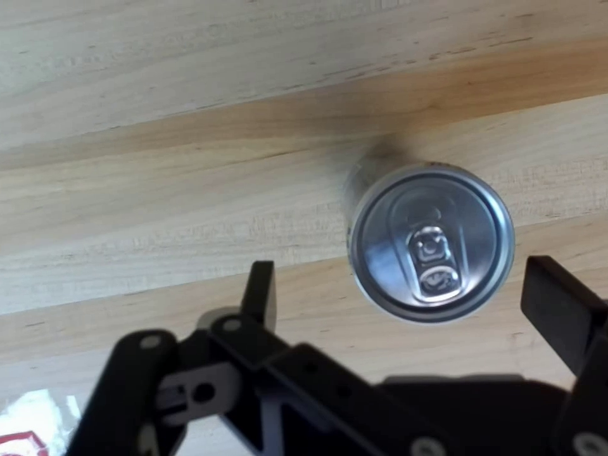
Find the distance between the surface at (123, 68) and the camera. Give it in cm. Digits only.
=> 26.4
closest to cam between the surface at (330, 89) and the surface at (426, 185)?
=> surface at (426, 185)
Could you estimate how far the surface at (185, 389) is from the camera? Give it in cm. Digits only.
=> 11.3
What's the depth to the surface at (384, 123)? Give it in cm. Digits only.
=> 26.1
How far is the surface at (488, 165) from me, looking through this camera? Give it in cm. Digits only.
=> 26.2
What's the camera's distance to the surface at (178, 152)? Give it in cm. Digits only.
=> 27.0
